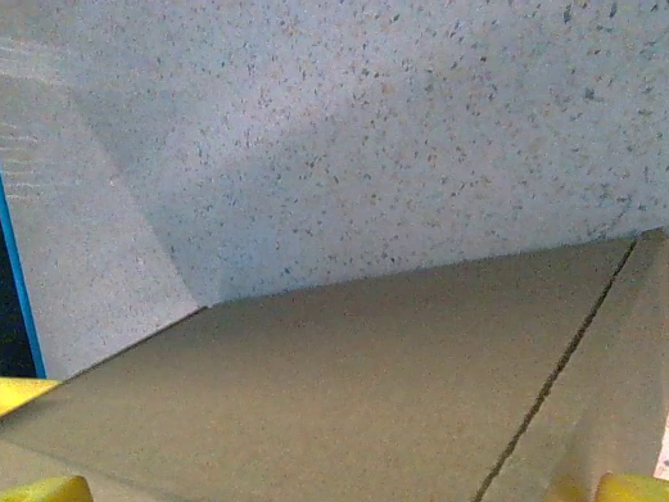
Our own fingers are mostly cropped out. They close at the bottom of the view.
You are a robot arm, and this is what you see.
[request] Going 3 cm along the direction the fingers point: short of the cardboard at 390,443 still? (yes/no)
[reply] No
[request] How far above or below the gripper's pointing line is the cardboard at 390,443 in the wrist camera image? Give it in cm. Answer in a sentence.
[reply] In tool coordinates, the vertical delta from the gripper's pointing axis to the cardboard at 390,443 is 0.1 cm up.
[request] What's the left-right separation from the fingertips to the cardboard at 390,443? Give it in cm. Answer in a sentence.
[reply] For the fingers to line up with the cardboard at 390,443, the hand should shift 1.0 cm to the right.
